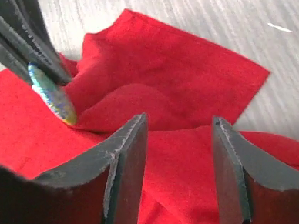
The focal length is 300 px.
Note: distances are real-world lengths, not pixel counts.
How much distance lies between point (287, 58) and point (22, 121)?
1.056ft

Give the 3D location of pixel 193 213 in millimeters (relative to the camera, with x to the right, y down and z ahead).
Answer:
(32, 73, 220)

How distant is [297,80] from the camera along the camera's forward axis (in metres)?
0.27

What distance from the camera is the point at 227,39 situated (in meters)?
0.31

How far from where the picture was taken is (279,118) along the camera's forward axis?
27.3 centimetres

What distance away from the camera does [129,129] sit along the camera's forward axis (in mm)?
123

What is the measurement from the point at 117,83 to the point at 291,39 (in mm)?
183

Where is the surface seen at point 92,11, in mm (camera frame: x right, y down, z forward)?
(-72, -128, 385)

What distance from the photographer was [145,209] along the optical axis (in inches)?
12.25

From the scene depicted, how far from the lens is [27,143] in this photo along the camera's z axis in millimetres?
390

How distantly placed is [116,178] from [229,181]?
0.03 meters

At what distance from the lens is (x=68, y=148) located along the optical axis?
1.200 feet

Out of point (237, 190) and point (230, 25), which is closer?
point (237, 190)

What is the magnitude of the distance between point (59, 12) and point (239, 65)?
25.5cm

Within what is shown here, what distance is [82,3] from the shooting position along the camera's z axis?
39.5 centimetres

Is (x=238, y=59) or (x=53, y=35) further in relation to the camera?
(x=53, y=35)

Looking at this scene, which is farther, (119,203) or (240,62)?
(240,62)
